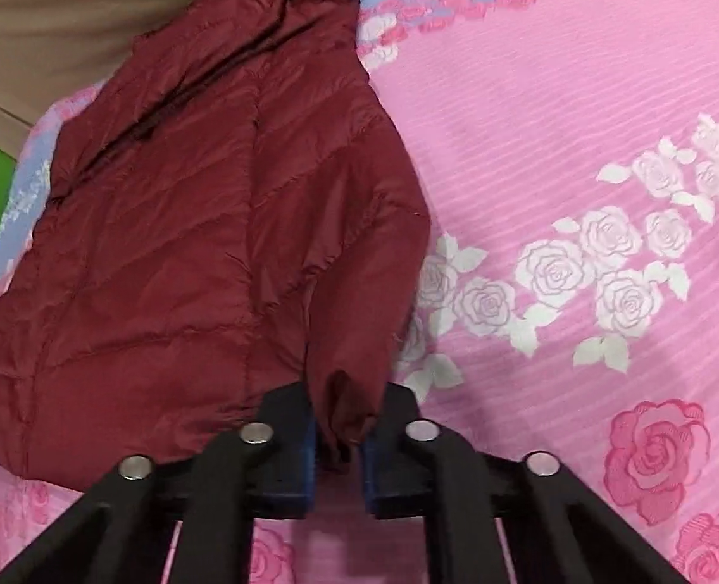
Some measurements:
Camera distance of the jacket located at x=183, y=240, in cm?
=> 19.8cm
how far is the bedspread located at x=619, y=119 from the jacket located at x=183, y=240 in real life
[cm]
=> 23.1cm
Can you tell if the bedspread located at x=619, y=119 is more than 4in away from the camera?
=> Yes
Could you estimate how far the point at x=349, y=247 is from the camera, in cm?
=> 14.0cm
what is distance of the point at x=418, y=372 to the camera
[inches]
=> 5.5in
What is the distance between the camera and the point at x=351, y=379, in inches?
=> 3.8in
